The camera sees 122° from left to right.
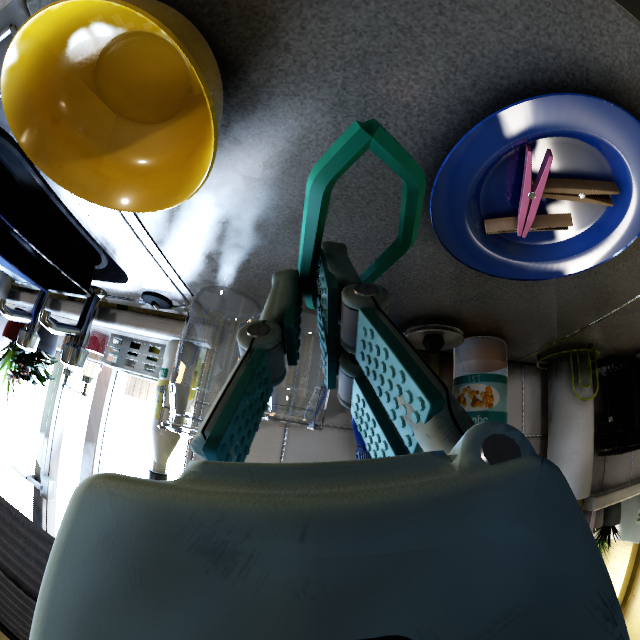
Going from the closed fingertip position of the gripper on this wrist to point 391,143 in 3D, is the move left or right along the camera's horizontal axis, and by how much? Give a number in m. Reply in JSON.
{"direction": "right", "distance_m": 0.024}

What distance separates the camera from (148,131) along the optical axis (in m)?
0.156

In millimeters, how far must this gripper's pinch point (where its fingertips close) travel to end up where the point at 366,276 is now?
33

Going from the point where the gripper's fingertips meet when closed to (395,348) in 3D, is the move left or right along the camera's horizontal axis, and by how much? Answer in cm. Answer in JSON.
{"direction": "right", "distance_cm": 2.1}

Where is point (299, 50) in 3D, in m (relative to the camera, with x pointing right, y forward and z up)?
(-0.011, 0.113, 0.141)

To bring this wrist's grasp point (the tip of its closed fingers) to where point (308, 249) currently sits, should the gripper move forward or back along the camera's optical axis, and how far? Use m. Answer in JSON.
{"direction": "back", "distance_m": 0.021}

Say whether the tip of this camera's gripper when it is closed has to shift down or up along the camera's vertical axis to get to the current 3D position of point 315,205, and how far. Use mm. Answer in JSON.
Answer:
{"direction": "up", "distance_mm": 28}

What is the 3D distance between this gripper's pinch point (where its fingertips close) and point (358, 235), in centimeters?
15.2

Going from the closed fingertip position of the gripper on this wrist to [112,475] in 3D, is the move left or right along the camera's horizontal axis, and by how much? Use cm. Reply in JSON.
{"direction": "left", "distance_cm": 2.8}

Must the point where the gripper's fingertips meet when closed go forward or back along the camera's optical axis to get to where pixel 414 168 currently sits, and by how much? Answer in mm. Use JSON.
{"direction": "back", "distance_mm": 49}

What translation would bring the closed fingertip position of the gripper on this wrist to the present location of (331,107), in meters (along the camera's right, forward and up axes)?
(0.011, 0.016, 0.117)

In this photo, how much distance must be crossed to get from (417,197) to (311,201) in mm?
36

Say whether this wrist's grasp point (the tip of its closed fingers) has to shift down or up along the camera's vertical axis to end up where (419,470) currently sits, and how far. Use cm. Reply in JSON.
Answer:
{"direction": "down", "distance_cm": 3.1}

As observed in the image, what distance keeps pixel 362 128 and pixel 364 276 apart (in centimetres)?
8.5

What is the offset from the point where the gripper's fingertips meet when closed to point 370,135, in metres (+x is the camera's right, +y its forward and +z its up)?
(0.017, -0.063, 0.040)

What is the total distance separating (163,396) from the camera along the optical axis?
1.180 feet

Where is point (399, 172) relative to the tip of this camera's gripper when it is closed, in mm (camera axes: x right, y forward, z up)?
(28, -48, 37)

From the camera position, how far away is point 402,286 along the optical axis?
1.088 feet

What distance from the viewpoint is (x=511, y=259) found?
22.3cm

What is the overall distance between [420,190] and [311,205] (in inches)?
1.45
